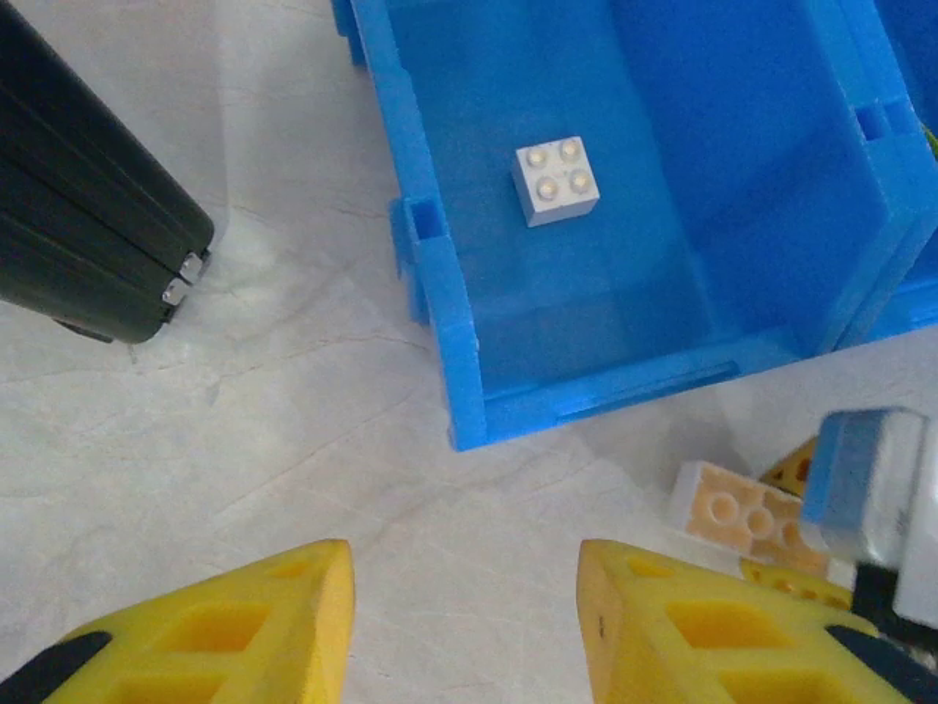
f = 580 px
Edge to edge, the white lego at pixel (554, 182) spans 34 millimetres.
The white lego at pixel (554, 182) appears at a camera distance of 258 millimetres.
